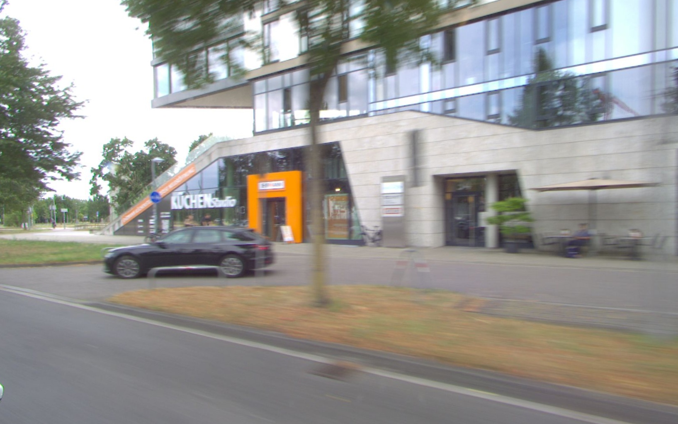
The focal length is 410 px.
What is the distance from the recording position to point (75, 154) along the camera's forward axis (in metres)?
22.3

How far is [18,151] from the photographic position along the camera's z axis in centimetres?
1915

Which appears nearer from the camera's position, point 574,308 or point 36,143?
point 574,308

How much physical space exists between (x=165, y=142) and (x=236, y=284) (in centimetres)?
7568

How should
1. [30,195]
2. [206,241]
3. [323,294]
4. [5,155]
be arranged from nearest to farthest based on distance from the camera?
1. [323,294]
2. [206,241]
3. [5,155]
4. [30,195]

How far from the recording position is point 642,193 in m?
14.5

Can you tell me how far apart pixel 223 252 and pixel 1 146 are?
41.5 ft

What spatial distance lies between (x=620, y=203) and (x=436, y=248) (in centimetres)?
788

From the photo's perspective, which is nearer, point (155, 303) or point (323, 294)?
point (323, 294)

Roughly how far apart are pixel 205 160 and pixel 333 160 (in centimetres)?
1141

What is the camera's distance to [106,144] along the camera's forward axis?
74.1 metres

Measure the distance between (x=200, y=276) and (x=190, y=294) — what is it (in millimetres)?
3896

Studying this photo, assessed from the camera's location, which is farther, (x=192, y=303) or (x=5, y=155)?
(x=5, y=155)

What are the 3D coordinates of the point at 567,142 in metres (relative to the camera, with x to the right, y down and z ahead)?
(9.21, -2.71, 16.00)

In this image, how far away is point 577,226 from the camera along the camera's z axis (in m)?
15.7

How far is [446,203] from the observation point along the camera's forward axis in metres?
20.7

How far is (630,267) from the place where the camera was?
39.1 ft

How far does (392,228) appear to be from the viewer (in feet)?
64.7

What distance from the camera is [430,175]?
63.6 ft

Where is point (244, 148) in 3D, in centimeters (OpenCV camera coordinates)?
(-603, -390, 2687)

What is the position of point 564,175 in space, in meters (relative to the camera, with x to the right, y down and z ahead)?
(9.14, -1.42, 16.01)

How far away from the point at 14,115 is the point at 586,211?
2553 cm

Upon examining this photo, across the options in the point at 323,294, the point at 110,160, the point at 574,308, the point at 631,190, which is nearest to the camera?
the point at 323,294
